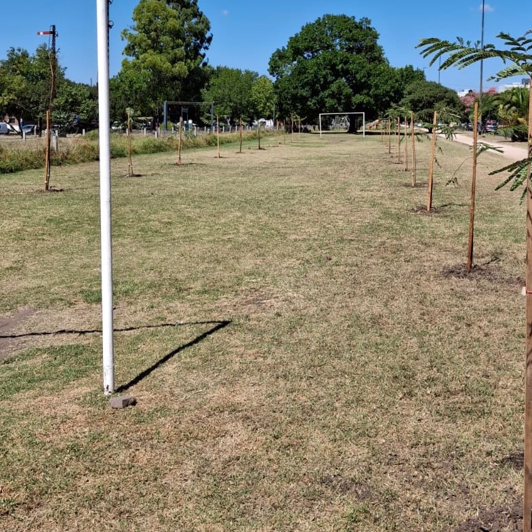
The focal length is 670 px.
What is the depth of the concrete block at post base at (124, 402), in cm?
422.3
